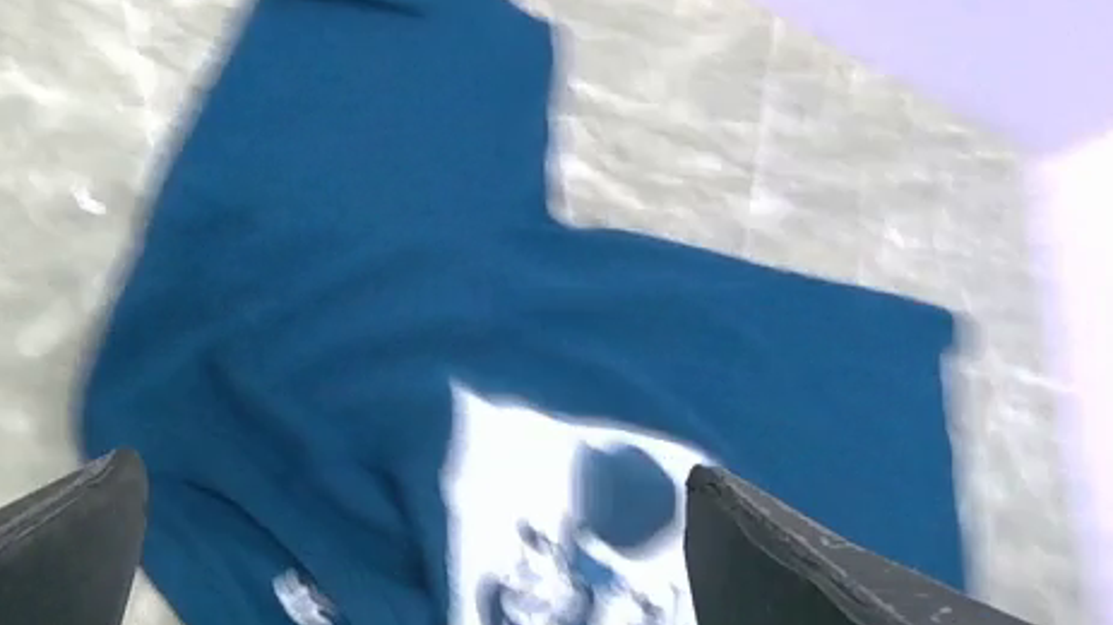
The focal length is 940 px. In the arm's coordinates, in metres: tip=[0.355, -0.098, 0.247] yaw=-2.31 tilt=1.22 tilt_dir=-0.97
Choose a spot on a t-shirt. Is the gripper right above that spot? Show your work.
T-shirt: pixel (417, 405)
Spot straight below the gripper: (89, 561)
Offset right in the image ~ 0.132 m
Offset up in the image ~ 0.077 m
Image right, in the arm's axes = (cos(yaw), sin(yaw)) = (cos(-2.31), sin(-2.31)) = (-0.674, -0.739)
Image up, in the arm's axes = (-sin(yaw), cos(yaw)) = (0.739, -0.674)
Move = offset right * image right + offset up * image up = 0.132 * (-0.674, -0.739) + 0.077 * (0.739, -0.674) = (-0.032, -0.149) m
Target = tip + move = (0.355, -0.098) + (-0.032, -0.149) = (0.323, -0.247) m
Length of the move = sqrt((-0.032)**2 + (-0.149)**2) = 0.152 m
Lined up (within 0.02 m)? 0.152 >= 0.02, so no
